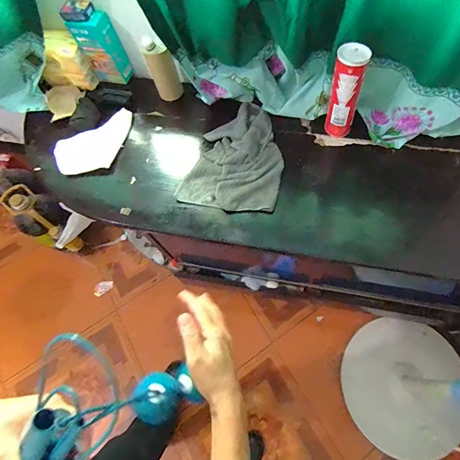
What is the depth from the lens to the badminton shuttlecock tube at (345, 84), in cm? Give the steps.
Edge pixels: (357, 42), (330, 136)
Real size across the line of sight ≈ 22.3 cm
Size in the image = √((357 - 330)² + (136 - 42)²) = 98 px
Focal length ≈ 330 px
Depth = focal length · real size / size in the image = 330 · 22.3 / 98 = 75.1 cm
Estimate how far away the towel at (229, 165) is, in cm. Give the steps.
Edge pixels: (243, 102), (243, 211)
Real size across the line of sight ≈ 27.2 cm
Size in the image = 211 - 102 = 109 px
Depth = focal length · real size / size in the image = 330 · 27.2 / 109 = 82.3 cm
